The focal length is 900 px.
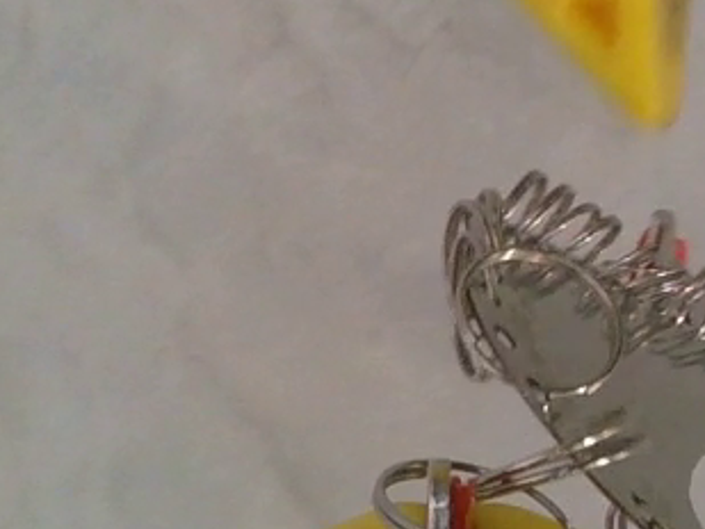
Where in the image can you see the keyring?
[541,322]

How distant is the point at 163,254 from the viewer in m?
0.432

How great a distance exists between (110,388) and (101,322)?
0.106 ft

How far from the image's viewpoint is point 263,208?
0.402m

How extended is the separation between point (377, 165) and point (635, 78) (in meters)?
0.285

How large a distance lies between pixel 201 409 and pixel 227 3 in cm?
18.6

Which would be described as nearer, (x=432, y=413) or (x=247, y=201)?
(x=432, y=413)

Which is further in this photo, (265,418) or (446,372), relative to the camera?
(265,418)

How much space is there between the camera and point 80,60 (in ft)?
1.523

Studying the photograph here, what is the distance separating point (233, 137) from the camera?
0.413 metres

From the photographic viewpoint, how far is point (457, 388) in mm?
352

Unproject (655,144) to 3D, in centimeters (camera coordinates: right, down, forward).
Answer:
(11.0, -4.3, 31.3)

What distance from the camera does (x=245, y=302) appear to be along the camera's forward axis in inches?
15.99

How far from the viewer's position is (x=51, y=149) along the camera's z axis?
47.3 cm

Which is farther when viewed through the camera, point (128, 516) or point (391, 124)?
point (128, 516)

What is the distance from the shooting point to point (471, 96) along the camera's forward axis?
0.351 m

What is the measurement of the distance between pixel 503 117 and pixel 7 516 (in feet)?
1.076

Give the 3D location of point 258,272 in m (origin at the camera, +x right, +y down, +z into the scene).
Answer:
(-0.040, 0.003, 0.403)
